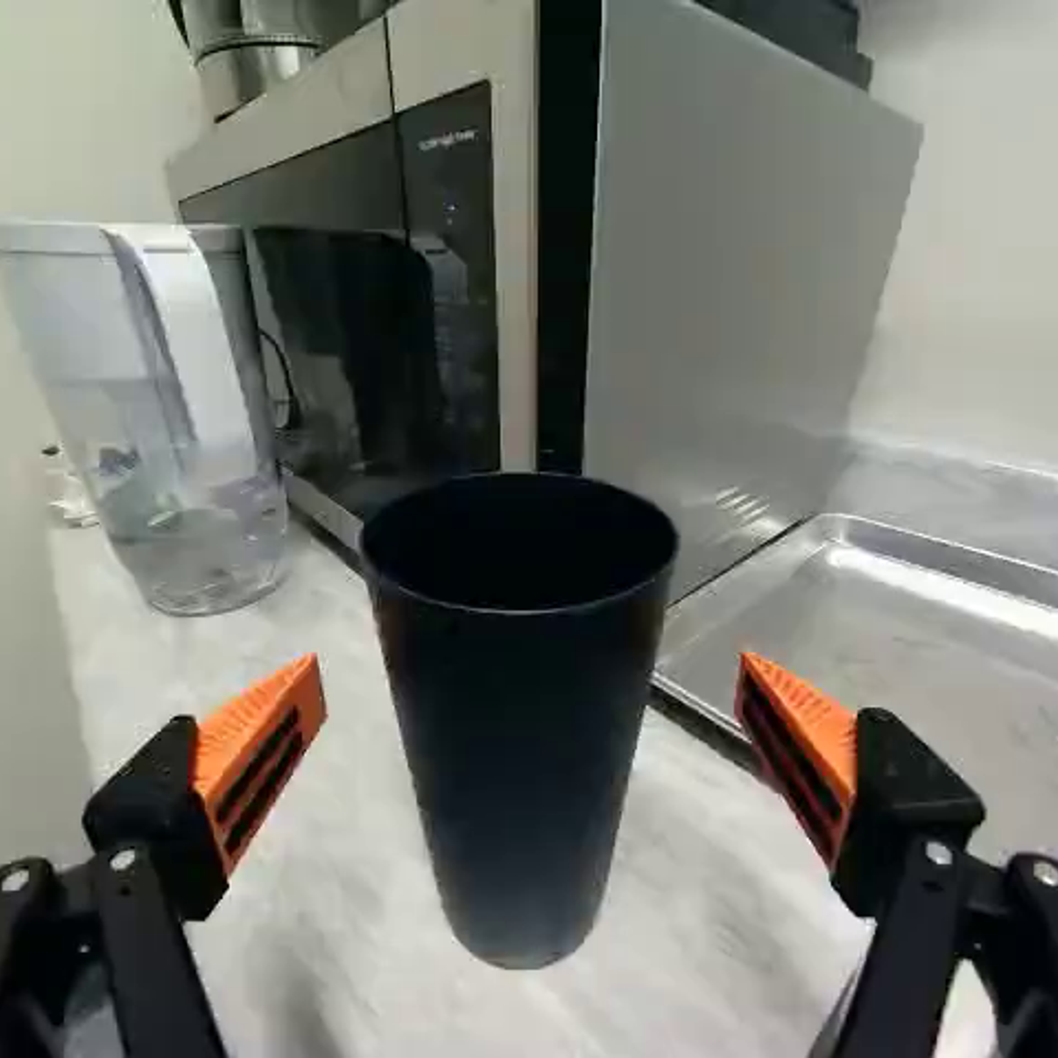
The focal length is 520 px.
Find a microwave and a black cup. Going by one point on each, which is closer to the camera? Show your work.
Microwave: pixel (726, 285), depth ~ 26.0 cm
Black cup: pixel (519, 750), depth ~ 13.1 cm
Depths: 13.1 < 26.0
Answer: black cup
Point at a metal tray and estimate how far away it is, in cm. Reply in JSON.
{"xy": [946, 640], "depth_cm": 35.5}
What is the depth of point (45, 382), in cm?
30.2
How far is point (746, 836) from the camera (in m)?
0.236
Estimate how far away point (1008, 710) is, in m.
0.297
